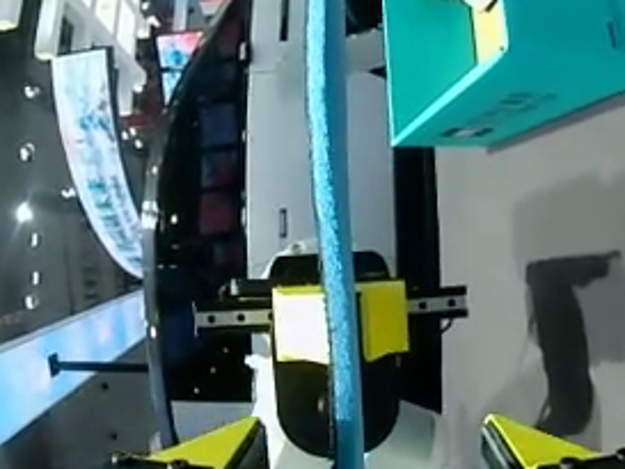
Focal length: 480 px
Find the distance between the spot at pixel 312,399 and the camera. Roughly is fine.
25 centimeters.
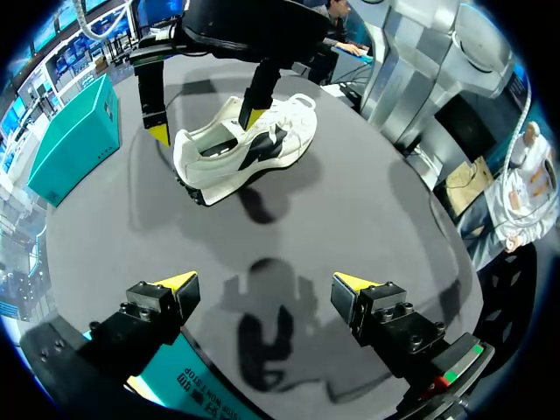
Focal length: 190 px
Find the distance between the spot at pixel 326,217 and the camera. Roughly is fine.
30 centimeters.
